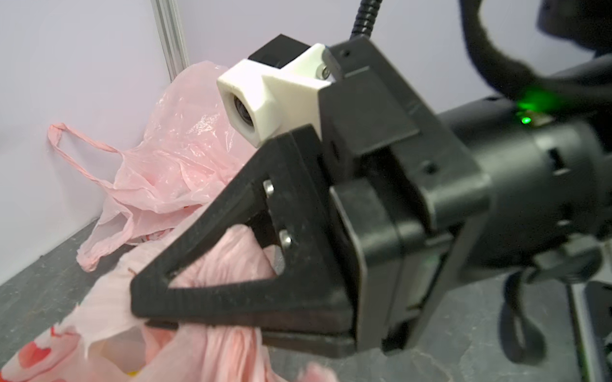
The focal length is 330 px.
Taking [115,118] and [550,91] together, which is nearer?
[550,91]

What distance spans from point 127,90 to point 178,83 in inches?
4.69

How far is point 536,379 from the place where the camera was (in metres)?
0.325

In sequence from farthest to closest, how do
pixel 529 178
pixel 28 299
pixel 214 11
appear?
pixel 214 11, pixel 28 299, pixel 529 178

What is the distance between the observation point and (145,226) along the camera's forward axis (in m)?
0.475

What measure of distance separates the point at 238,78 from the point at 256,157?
4.2 cm

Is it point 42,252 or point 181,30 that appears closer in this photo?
point 42,252

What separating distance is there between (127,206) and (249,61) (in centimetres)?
43.2

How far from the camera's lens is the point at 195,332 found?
0.300 ft

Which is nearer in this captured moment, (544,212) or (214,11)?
(544,212)

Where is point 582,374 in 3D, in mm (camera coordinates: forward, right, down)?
(331, 247, 159)

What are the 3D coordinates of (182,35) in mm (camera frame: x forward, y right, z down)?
(731, -282, -327)

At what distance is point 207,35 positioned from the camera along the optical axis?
71.3 cm

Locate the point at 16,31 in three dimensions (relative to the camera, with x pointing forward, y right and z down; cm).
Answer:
(45.7, -44.6, -23.2)

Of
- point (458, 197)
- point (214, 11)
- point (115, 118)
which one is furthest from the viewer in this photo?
point (214, 11)

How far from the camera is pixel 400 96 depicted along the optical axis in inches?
3.58

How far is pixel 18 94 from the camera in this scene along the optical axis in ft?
1.526

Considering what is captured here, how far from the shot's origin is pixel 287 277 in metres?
0.089

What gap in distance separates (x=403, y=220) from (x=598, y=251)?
76 millimetres

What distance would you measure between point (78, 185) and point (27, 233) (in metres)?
0.118

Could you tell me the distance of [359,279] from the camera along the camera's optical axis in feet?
0.266

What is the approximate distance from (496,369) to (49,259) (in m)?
0.627

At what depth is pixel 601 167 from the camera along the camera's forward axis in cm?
10.0
